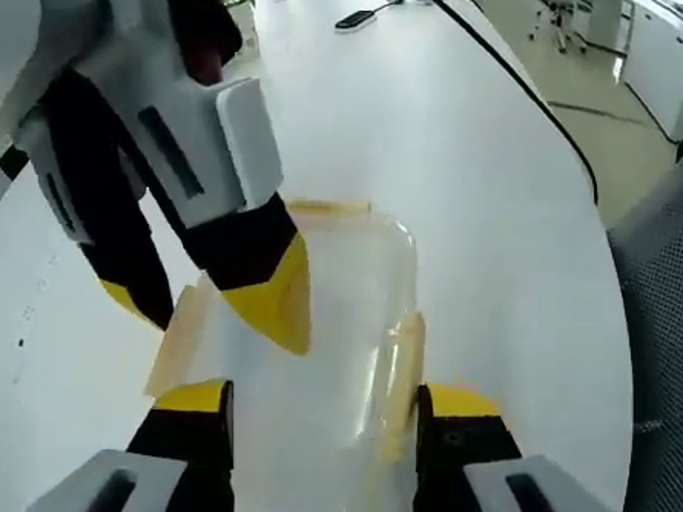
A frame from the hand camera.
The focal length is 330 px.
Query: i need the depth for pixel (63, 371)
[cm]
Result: 21.2 cm
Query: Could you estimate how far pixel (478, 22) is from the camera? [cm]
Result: 48.4 cm
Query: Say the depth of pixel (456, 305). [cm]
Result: 20.3 cm
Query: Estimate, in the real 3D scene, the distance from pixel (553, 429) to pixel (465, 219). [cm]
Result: 16.7 cm
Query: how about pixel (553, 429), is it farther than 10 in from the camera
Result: no
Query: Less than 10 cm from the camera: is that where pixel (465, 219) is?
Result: no
